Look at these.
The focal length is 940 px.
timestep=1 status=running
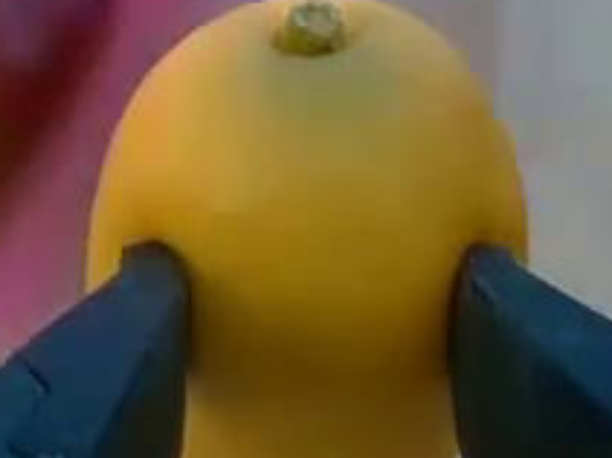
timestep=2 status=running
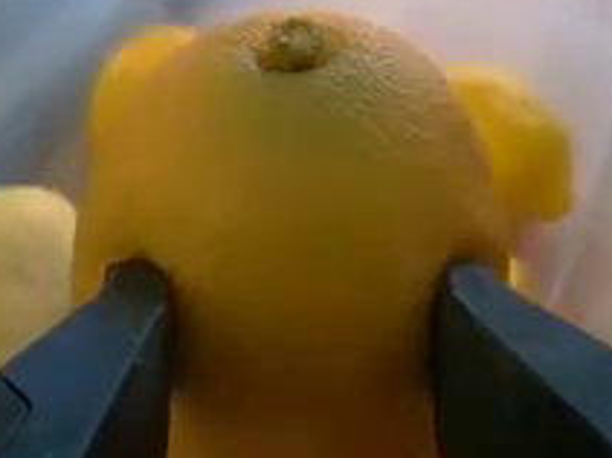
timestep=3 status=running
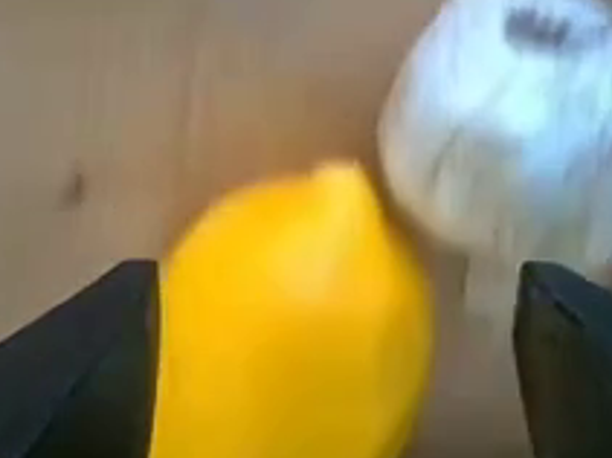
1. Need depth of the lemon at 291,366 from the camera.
15.4 cm.
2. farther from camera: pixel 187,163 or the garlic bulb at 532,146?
Pixel 187,163.
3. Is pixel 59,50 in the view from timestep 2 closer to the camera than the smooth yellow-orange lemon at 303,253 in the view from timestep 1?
No.
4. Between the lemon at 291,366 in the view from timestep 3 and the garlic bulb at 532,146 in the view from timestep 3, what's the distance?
5.1 cm.
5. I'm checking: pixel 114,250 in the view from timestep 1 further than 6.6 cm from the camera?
Yes.
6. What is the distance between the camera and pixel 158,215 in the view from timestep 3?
17.7 cm.
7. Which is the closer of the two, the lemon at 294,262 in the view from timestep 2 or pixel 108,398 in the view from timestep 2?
Pixel 108,398 in the view from timestep 2.
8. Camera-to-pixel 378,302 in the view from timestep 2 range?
10.1 cm.
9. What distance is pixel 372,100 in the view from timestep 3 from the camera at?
17.3 cm.
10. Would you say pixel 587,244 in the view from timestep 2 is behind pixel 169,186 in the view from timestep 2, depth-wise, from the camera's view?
Yes.
